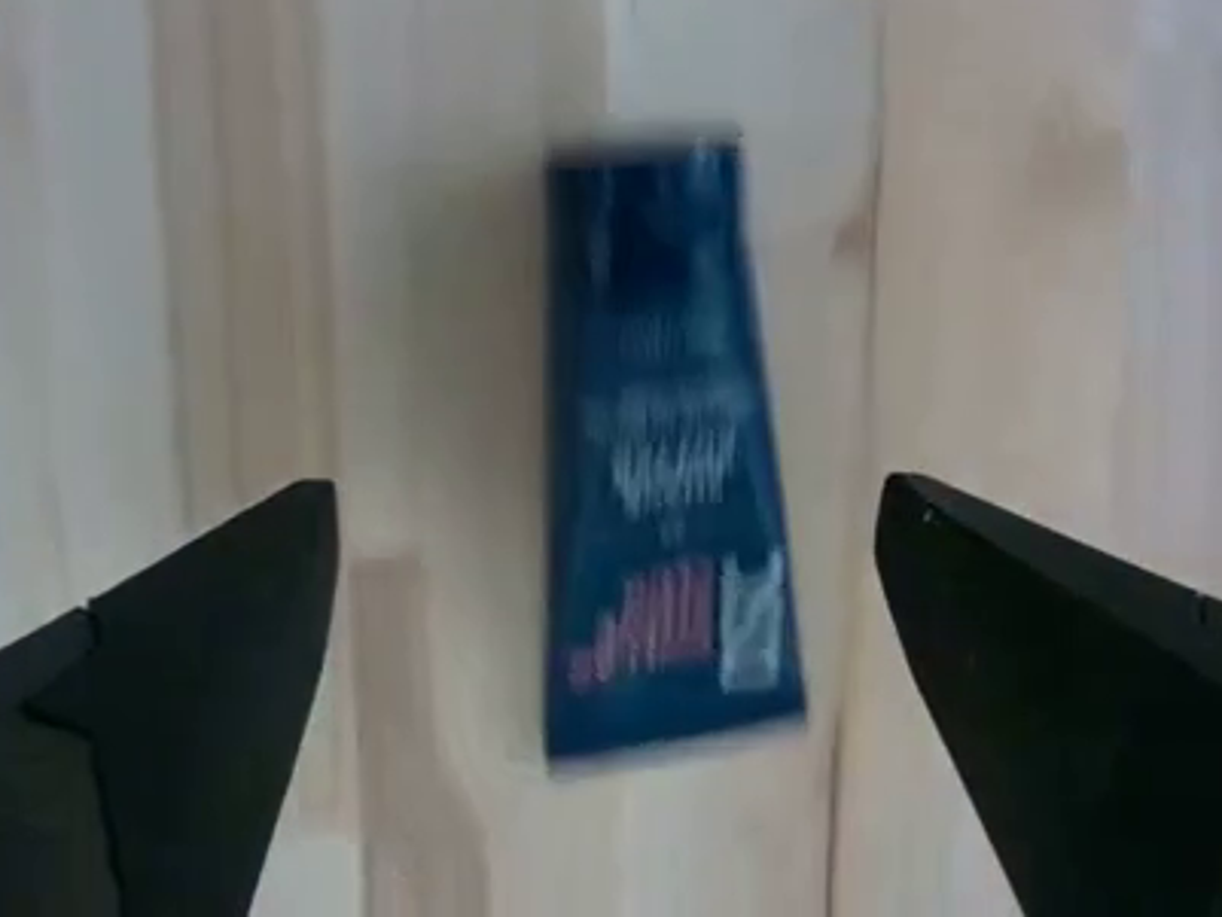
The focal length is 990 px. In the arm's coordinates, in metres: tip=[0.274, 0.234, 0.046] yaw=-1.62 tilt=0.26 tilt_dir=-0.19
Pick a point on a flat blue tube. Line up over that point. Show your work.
Flat blue tube: pixel (668, 443)
Going straight down, the gripper lands at: (602, 473)
Error right in the image ≈ 0.010 m
Error up in the image ≈ 0.003 m
Image right, in the arm's axes = (cos(yaw), sin(yaw)) = (cos(-1.62), sin(-1.62)) = (-0.049, -0.999)
Image up, in the arm's axes = (-sin(yaw), cos(yaw)) = (0.999, -0.049)
Move = error right × image right + error up × image up = 0.010 × (-0.049, -0.999) + 0.003 × (0.999, -0.049) = (0.003, -0.010) m
Target = tip + move = (0.274, 0.234) + (0.003, -0.010) = (0.277, 0.224) m
Distance to move = √(0.003² + (-0.010)²) = 0.010 m
Lined up to begin with (within 0.02 m)? 0.010 < 0.02, so yes
